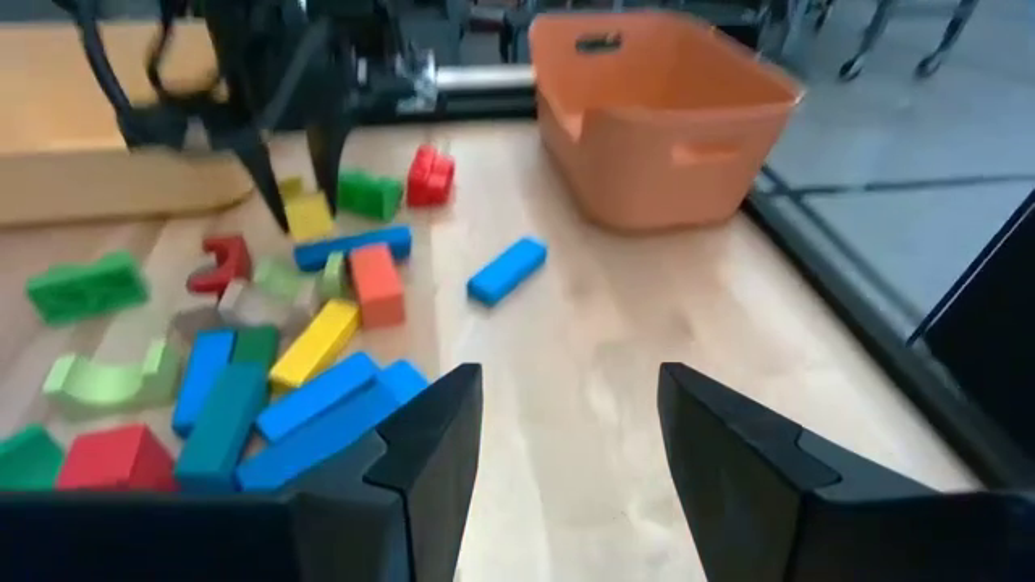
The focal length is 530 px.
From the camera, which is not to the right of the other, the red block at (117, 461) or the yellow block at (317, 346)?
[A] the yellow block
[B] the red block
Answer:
[B]
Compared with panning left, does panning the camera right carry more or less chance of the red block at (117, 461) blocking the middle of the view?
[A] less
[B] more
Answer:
[A]
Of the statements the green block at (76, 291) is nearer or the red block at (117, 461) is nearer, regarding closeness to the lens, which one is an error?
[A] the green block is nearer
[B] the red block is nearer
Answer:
[A]
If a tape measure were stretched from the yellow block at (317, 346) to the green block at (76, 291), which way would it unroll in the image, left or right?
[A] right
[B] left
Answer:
[B]
